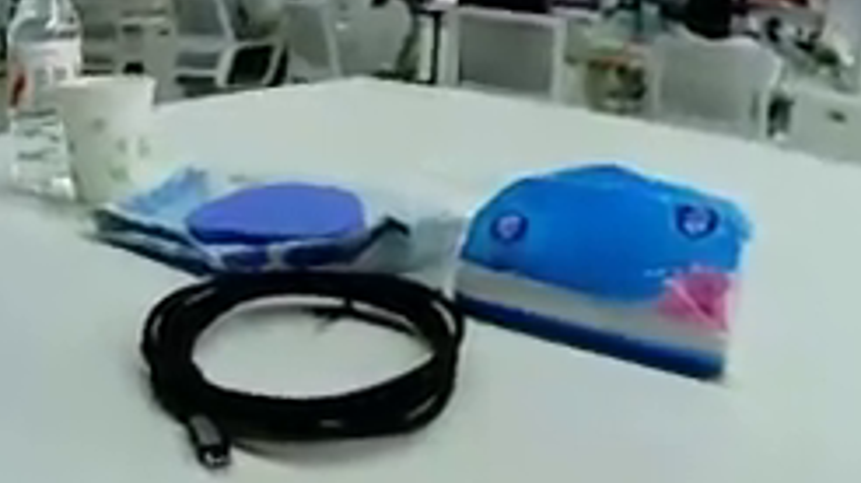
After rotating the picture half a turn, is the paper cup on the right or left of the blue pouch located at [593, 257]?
Right
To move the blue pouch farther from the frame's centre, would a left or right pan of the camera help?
Left
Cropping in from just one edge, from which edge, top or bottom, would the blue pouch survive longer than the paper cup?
Top
